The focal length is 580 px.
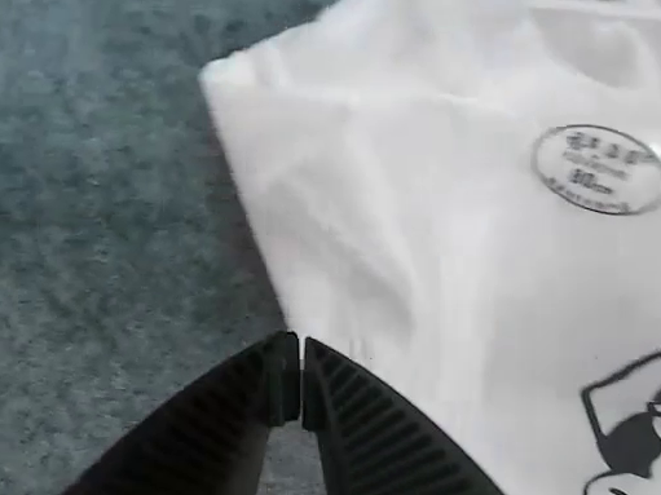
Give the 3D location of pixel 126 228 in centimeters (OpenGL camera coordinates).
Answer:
(-6.3, 0.6, -18.3)

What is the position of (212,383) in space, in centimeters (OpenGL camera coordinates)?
(-2.2, -2.6, -11.1)

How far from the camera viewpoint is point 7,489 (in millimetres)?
229

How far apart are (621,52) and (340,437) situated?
4.57 inches

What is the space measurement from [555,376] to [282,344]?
4.22 inches

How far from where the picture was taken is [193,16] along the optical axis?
0.519ft

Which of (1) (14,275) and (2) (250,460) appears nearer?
(2) (250,460)

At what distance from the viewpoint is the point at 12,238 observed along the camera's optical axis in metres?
0.18

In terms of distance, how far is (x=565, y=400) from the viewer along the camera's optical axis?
0.639 feet

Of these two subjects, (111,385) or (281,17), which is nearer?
(281,17)

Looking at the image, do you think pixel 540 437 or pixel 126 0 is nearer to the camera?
pixel 126 0

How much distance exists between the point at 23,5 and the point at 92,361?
0.11 metres

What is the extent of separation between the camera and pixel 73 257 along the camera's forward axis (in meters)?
0.19

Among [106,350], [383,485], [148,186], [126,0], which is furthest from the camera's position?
[106,350]

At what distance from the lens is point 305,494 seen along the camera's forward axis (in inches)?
8.92

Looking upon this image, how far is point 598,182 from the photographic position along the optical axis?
15.6 cm

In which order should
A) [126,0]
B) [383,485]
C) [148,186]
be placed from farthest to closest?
[148,186]
[126,0]
[383,485]

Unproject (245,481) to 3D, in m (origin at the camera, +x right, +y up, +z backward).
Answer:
(-0.014, -0.039, -0.097)

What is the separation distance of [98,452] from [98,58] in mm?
143

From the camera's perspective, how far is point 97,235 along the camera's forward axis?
0.604ft

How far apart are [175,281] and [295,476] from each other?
0.09 m

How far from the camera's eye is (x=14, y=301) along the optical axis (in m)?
0.19
